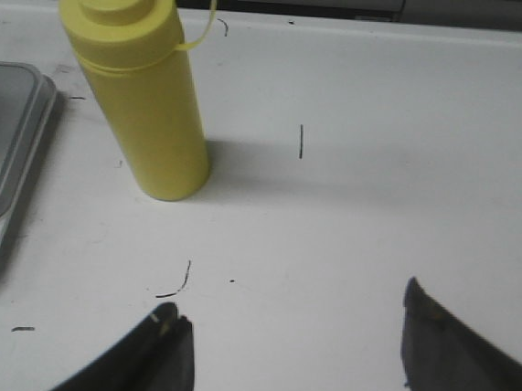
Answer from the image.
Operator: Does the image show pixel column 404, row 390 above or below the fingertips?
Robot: below
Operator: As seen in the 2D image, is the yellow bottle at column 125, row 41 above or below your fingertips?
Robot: above
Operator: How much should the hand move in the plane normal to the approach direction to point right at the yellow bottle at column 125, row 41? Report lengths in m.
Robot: left by 0.085, up by 0.069
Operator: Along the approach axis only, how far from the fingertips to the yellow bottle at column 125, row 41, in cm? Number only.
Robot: 14.7
